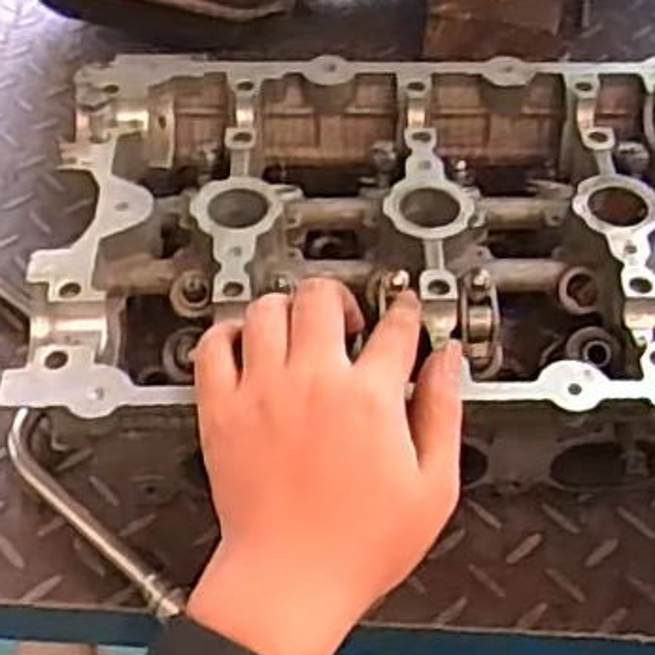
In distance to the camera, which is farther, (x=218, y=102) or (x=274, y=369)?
(x=218, y=102)

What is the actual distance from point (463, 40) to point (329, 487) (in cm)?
46.0

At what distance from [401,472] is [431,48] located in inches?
17.71

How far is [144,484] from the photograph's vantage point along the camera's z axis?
0.548 meters

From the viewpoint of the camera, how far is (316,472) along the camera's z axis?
0.398 m

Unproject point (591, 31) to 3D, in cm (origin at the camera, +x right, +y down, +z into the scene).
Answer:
(20.1, -22.5, 79.8)

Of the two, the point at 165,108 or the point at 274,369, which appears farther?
the point at 165,108

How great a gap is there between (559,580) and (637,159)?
21.9 cm

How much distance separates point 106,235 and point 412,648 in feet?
0.804

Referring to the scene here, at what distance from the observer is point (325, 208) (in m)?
0.535

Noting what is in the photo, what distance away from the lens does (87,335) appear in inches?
18.58

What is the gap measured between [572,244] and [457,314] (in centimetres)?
7.9

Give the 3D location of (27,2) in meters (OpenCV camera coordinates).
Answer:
(-0.225, -0.244, 0.802)

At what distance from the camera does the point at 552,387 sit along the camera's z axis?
0.437 meters

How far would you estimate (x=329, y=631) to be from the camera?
15.23 inches

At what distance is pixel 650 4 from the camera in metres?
0.821

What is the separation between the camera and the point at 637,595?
0.516 meters

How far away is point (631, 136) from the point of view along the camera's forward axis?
0.569 m

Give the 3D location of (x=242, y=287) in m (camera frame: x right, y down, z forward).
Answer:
(-0.038, -0.018, 0.478)

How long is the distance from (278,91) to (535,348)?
0.197 metres

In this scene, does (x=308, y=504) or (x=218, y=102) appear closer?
(x=308, y=504)
